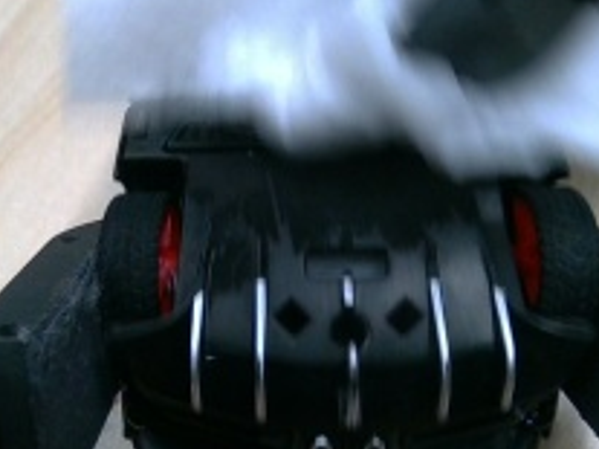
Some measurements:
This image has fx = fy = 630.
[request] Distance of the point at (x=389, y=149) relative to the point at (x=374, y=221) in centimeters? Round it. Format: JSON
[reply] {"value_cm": 1}
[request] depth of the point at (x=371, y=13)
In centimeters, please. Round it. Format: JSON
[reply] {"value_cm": 8}
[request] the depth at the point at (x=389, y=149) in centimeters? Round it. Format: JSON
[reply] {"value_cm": 8}
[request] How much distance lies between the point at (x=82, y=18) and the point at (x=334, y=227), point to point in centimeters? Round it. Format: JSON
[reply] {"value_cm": 4}
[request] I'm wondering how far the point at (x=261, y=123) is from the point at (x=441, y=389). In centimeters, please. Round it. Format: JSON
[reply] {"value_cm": 4}
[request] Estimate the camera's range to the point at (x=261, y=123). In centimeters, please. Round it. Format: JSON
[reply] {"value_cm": 8}
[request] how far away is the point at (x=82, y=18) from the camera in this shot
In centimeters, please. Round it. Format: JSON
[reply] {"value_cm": 8}
